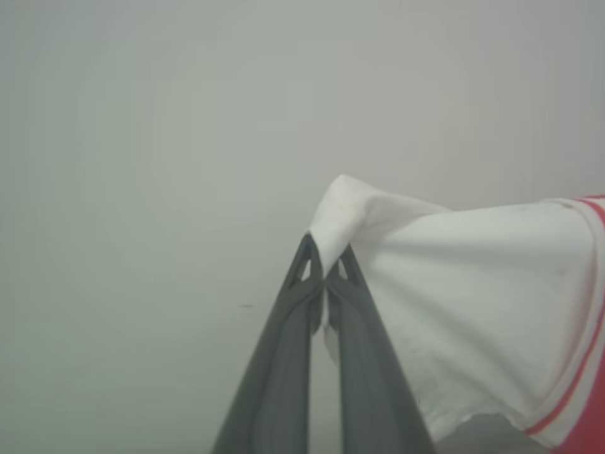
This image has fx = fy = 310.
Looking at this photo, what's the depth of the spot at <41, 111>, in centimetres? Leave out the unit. 36.7
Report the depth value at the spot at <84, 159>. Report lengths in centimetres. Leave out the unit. 36.4
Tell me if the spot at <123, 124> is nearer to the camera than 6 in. no
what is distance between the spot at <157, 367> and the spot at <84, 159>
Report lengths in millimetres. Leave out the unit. 305
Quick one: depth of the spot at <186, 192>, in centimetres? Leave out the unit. 35.3
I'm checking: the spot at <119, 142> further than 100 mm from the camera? yes
